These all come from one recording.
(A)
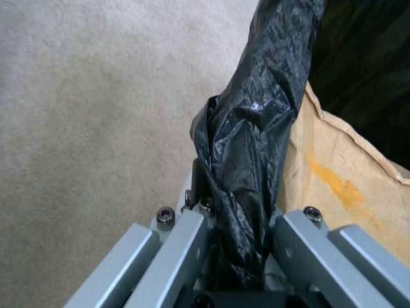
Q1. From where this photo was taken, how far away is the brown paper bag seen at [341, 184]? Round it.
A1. Approximately 14 centimetres

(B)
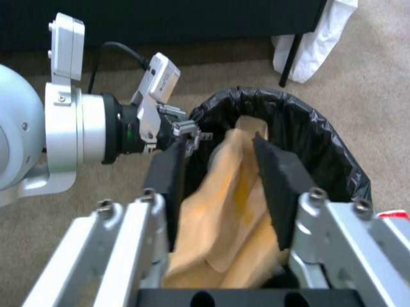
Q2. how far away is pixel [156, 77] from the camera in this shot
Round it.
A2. Approximately 25 centimetres

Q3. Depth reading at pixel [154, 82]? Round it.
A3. Approximately 25 centimetres

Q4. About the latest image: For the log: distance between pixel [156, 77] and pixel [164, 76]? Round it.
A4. Approximately 1 centimetre

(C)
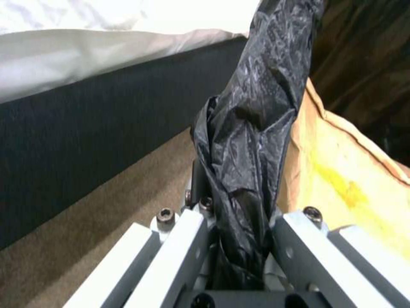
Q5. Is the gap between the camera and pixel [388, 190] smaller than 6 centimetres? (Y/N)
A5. N

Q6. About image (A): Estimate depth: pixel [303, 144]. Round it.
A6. Approximately 14 centimetres

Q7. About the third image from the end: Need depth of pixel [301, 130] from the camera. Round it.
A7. Approximately 14 centimetres

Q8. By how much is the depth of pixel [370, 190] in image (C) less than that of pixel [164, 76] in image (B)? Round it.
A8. 11 centimetres

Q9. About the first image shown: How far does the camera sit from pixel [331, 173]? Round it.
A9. Approximately 14 centimetres

